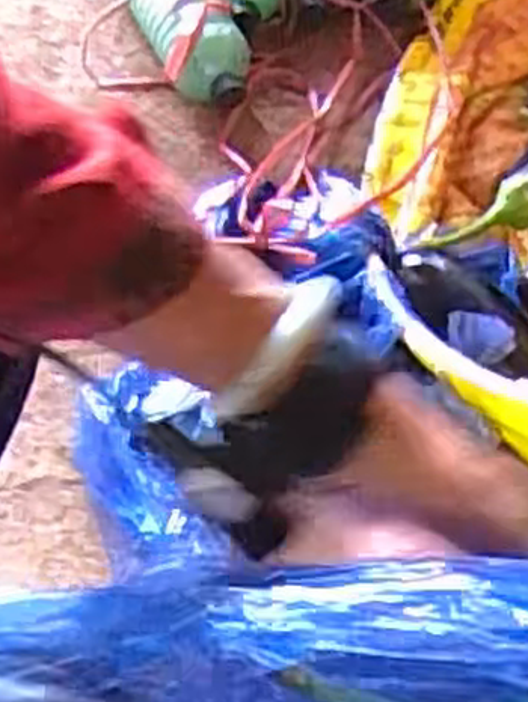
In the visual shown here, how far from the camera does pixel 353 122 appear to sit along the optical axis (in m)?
0.968

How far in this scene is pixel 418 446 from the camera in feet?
1.301

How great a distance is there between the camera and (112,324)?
1.246ft

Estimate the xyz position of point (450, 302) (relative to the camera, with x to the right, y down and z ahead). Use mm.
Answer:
(140, -37, 823)

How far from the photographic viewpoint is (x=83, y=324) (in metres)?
0.381

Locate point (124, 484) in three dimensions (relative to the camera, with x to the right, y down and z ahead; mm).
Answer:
(-99, 94, 782)

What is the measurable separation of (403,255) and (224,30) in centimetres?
27.3

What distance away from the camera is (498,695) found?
34.4cm

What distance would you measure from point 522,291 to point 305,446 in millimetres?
477

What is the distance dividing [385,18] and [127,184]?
2.390 ft

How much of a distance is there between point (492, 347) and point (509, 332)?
1.7 cm

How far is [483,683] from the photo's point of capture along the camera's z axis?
343mm

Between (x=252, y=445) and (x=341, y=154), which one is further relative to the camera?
(x=341, y=154)

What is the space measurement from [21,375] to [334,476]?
4.99 inches

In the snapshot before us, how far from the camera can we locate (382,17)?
39.93 inches

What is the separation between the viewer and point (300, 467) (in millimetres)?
408

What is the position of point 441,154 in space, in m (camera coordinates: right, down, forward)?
(0.148, -0.165, 0.907)

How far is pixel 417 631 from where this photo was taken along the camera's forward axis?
0.345m

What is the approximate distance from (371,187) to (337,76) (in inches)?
6.89
